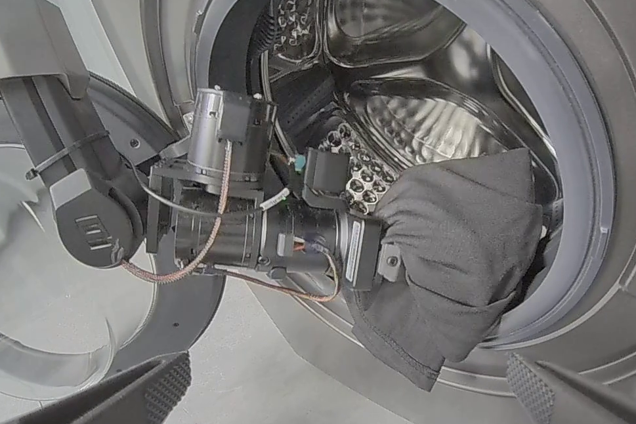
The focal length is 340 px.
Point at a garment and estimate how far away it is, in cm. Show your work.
Pixel: (465, 219)
Opposite edges: (376, 208), (513, 293)
Span in pixels = sqrt((513 - 376)^2 + (293 - 208)^2) = 161 px
Actual span ≈ 11.4 cm
Distance from the camera = focal length * actual span / span in pixels = 340 * 11.4 / 161 = 24.1 cm
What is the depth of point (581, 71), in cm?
10.7
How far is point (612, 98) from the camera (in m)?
0.106
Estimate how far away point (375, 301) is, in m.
0.255
